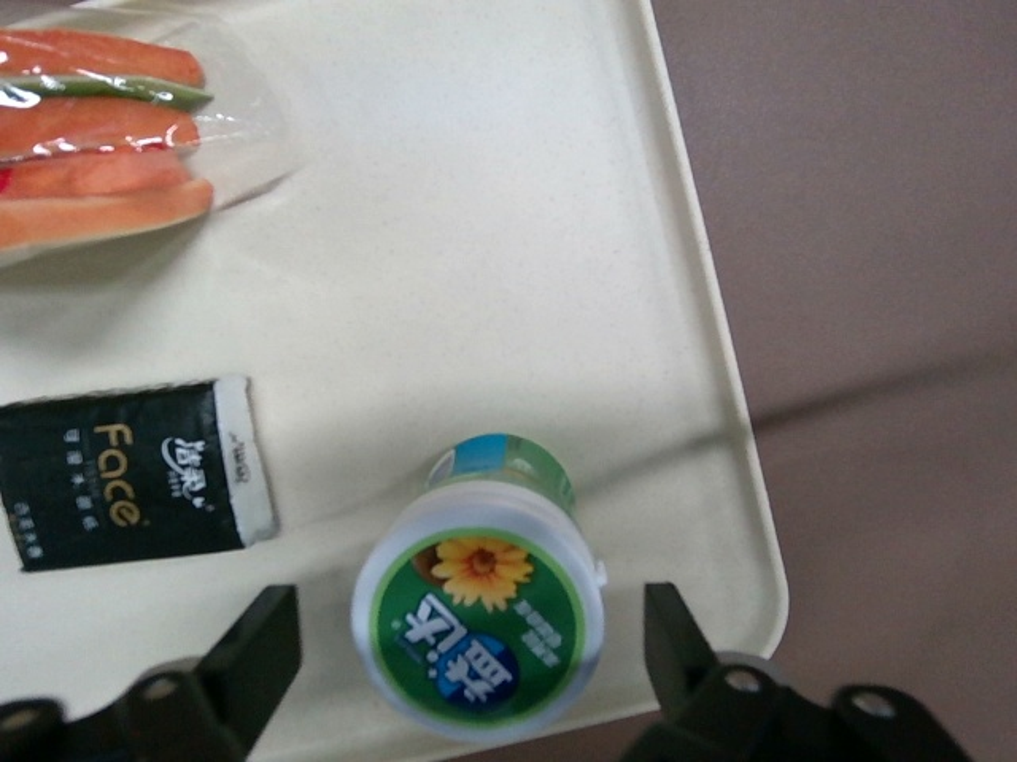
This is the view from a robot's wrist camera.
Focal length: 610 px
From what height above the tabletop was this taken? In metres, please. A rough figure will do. 0.21 m.
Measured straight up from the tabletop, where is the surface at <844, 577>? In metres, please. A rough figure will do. 0.00 m.
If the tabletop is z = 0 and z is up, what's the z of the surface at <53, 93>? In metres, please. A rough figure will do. 0.05 m.
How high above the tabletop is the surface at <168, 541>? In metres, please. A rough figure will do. 0.03 m.
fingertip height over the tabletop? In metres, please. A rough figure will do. 0.06 m.
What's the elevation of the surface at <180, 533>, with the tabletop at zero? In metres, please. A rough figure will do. 0.03 m.
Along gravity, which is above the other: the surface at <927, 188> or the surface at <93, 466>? The surface at <93, 466>.
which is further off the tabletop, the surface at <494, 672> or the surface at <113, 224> The surface at <494, 672>.
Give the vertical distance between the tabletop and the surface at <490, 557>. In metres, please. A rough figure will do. 0.09 m.
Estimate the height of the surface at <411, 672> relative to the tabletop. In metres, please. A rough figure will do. 0.09 m.
